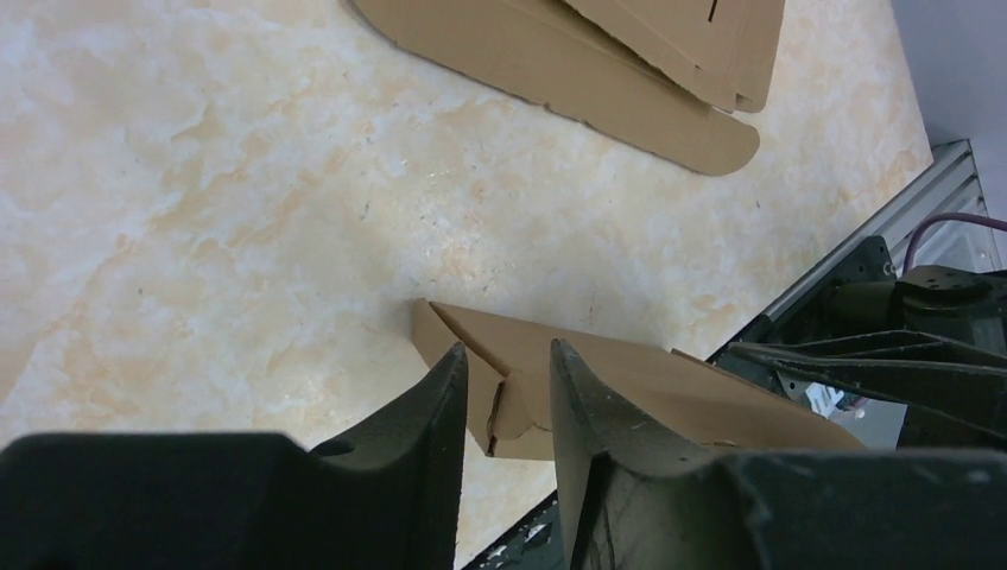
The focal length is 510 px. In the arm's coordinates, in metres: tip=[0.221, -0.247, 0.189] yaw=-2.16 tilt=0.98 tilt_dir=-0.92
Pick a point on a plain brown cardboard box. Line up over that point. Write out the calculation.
Plain brown cardboard box: at (749, 424)
Spot straight below the gripper: (385, 325)
Gap right in the picture ≈ 0.152 m
Gap up in the picture ≈ -0.046 m
Picture right, in the arm's axes = (cos(yaw), sin(yaw)) = (cos(-2.16), sin(-2.16)) = (-0.556, -0.831)
Picture up, in the arm's axes = (-sin(yaw), cos(yaw)) = (0.831, -0.556)
Move = gap right · picture right + gap up · picture up = 0.152 · (-0.556, -0.831) + (-0.046) · (0.831, -0.556) = (-0.123, -0.101) m
Target = tip + move = (0.221, -0.247) + (-0.123, -0.101) = (0.098, -0.348) m
Distance to move = √((-0.123)² + (-0.101)²) = 0.159 m
Lined up already (within 0.02 m)? 0.159 ≥ 0.02, so no
